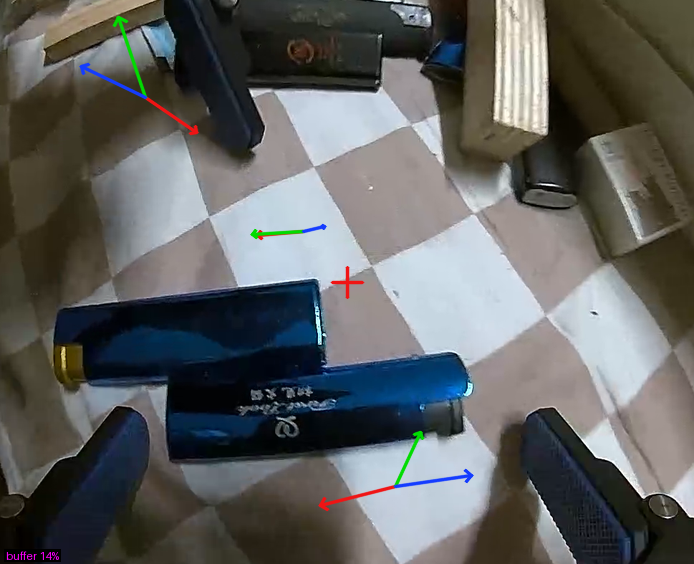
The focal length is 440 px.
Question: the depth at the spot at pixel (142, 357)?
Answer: Looks like 11.3 cm.

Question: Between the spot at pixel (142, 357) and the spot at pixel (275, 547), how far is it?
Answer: Just about 6.5 cm.

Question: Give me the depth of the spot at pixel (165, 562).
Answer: Depth: 10.3 cm.

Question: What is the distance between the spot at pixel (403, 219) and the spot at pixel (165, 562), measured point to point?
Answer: Estimated: 12.6 cm.

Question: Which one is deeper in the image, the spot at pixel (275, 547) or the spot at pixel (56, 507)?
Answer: The spot at pixel (275, 547).

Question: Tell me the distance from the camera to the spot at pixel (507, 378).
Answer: Estimated at 11.9 cm.

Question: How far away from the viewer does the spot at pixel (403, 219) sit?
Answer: I'd estimate 13.0 cm.

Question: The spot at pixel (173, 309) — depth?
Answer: Around 11.5 cm.

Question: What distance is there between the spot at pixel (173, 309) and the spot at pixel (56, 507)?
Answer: Around 6.4 cm, point to point.

